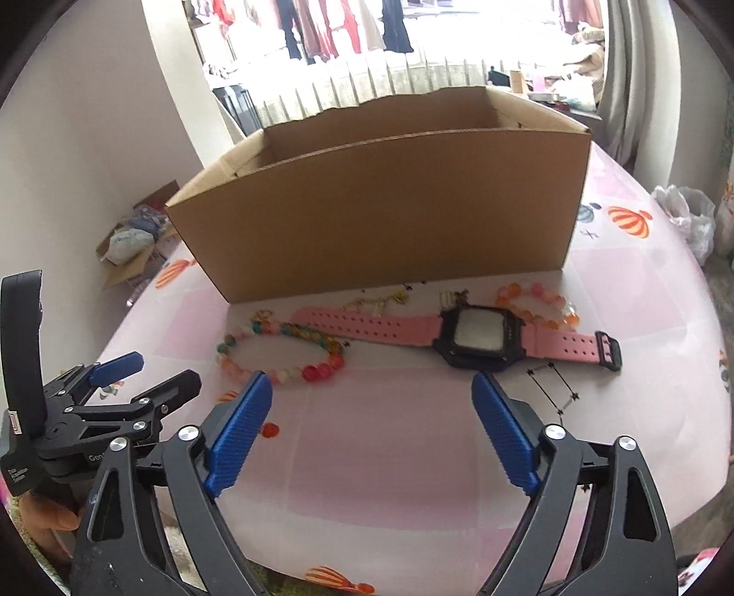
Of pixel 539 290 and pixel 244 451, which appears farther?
pixel 539 290

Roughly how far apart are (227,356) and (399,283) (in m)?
0.144

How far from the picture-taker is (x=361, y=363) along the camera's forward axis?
0.167 metres

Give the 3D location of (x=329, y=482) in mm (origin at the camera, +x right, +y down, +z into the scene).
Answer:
(-23, 94, 122)

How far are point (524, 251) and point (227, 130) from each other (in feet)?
4.265

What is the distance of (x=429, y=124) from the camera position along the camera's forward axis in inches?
10.69

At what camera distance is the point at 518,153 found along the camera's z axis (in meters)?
0.117

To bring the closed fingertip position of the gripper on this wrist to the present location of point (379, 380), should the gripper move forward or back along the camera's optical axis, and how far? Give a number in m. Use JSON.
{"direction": "forward", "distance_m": 0.027}

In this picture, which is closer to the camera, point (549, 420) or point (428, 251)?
point (549, 420)

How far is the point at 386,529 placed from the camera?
0.101m

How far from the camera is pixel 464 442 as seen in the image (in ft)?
0.399

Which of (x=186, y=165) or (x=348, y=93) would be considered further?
(x=348, y=93)

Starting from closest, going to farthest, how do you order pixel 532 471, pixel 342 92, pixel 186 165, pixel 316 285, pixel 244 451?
pixel 532 471 → pixel 244 451 → pixel 316 285 → pixel 186 165 → pixel 342 92

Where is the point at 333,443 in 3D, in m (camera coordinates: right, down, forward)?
(-0.022, 0.076, 0.137)

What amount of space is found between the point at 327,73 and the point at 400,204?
2.036 meters

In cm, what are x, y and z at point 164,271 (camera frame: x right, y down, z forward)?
(-31.5, -4.5, 33.3)

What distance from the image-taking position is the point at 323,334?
0.182m

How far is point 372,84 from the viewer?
151.5cm

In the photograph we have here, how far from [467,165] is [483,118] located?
0.203 m

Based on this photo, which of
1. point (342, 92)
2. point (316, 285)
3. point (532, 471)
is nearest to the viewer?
point (532, 471)

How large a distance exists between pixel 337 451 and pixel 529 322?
0.428 feet

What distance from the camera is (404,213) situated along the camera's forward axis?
0.155 meters

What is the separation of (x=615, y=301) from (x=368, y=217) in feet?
0.598

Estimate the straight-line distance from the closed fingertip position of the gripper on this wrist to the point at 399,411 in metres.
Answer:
0.028

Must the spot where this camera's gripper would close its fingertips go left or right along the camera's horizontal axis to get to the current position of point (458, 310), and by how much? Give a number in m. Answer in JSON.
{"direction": "right", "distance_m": 0.048}

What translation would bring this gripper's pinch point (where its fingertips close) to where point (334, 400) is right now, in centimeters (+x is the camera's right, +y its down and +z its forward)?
(-2.4, 2.1, 2.5)

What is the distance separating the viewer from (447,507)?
0.334ft
